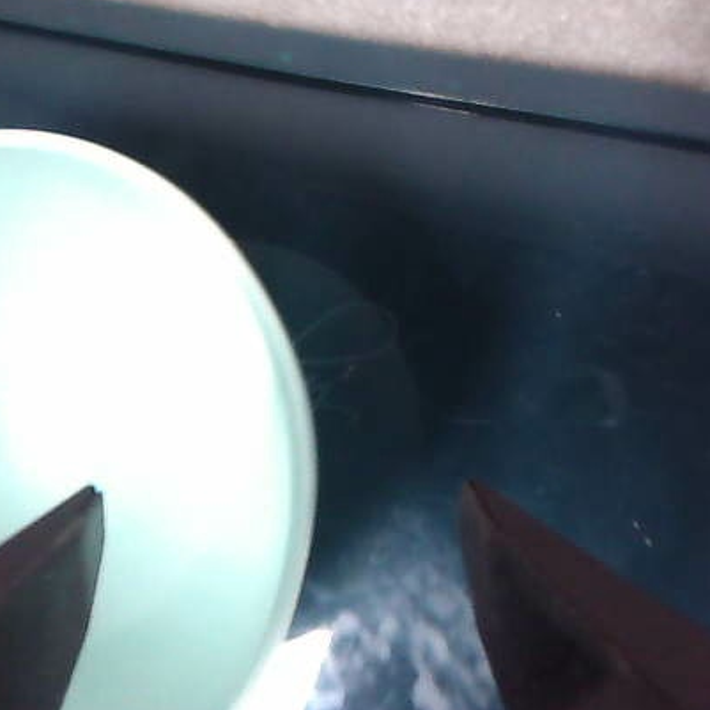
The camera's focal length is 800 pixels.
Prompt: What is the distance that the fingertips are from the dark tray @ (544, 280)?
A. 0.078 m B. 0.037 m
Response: A

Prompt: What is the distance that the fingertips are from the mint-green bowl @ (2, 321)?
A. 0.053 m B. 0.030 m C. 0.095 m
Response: C

